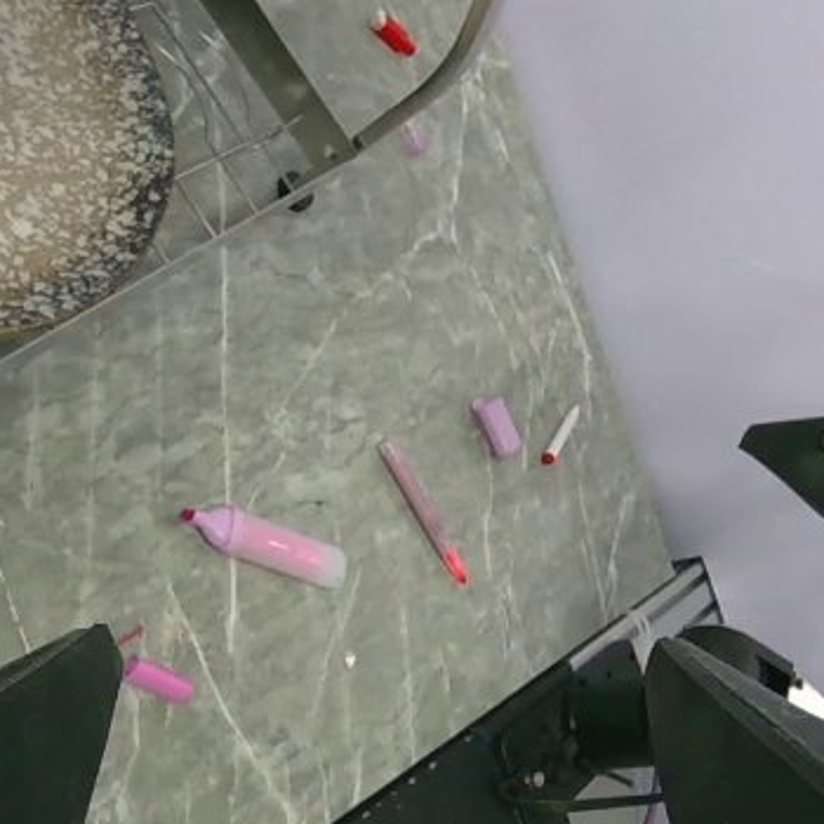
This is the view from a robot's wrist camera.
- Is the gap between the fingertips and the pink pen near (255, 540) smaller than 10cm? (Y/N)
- N
